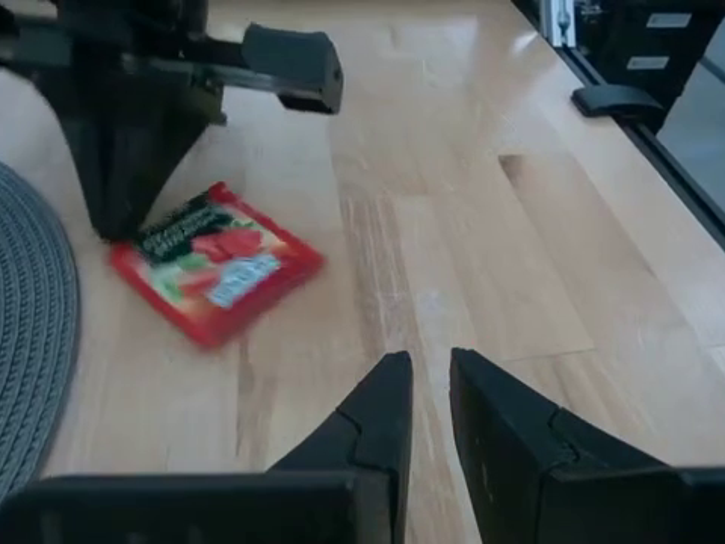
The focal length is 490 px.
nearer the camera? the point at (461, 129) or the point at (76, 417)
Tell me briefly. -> the point at (76, 417)
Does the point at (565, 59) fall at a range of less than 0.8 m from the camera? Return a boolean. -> True
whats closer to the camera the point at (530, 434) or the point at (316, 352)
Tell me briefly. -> The point at (530, 434) is nearer the lens.
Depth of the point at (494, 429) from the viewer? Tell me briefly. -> Looks like 0.075 m.
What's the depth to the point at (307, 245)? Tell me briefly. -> It's roughly 0.225 m from the lens.
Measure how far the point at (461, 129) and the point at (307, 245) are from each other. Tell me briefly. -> Around 0.136 m, point to point.
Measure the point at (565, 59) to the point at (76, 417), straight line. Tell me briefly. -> That's roughly 0.386 m.
